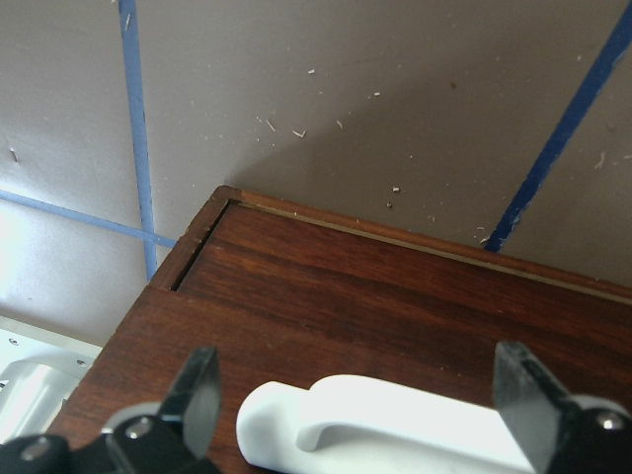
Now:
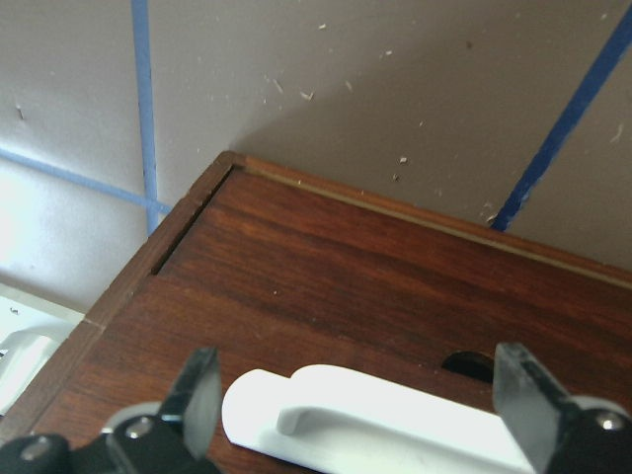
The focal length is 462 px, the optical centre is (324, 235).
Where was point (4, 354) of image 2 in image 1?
[5, 384]
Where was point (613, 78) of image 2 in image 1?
[594, 111]
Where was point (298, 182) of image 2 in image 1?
[294, 213]
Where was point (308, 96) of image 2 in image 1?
[300, 134]
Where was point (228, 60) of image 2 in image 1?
[221, 102]
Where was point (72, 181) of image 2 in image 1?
[68, 217]
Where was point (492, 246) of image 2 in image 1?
[485, 267]
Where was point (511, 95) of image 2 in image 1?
[497, 128]
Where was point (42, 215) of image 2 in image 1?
[39, 250]
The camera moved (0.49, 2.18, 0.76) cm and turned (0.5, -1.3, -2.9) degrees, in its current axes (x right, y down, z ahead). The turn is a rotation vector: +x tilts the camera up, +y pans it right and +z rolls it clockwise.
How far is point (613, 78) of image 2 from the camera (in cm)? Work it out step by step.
In image 1: (594, 111)
Lens distortion: small
Corrected for the turn = (594, 111) rotated by (-0.5, 1.3, 2.9) degrees = (614, 128)
Disparity in y = 128 - 78 = 50 px
Pixels from centre = 128 - 235 = -107 px
Depth = (focal length * move down - pixels from centre * move ahead) / disparity = (462 * 2.18 - (-107) * 0.76) / 50 = (1007.16 - (-81.32)) / 50 = 1088.48 / 50 = 21.8 cm
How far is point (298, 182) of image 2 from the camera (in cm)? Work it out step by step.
In image 1: (294, 213)
Lens distortion: small
Corrected for the turn = (294, 213) rotated by (-0.5, 1.3, 2.9) degrees = (306, 216)
Disparity in y = 216 - 182 = 34 px
Pixels from centre = 216 - 235 = -19 px
Depth = (focal length * move down - pixels from centre * move ahead) / disparity = (462 * 2.18 - (-19) * 0.76) / 34 = (1007.16 - (-14.44)) / 34 = 1021.6 / 34 = 30.0 cm
